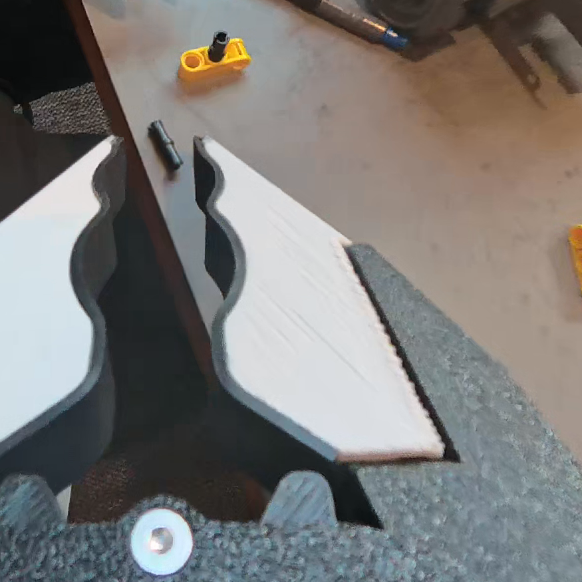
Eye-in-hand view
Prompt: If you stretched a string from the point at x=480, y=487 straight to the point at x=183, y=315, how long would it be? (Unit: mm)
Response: Around 104 mm.

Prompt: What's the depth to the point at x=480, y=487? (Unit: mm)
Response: Around 72 mm.

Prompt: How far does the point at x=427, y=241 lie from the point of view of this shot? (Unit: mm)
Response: Around 181 mm.

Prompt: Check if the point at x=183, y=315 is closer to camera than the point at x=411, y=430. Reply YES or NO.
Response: NO.

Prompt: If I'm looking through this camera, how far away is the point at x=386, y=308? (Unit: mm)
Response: Around 91 mm.

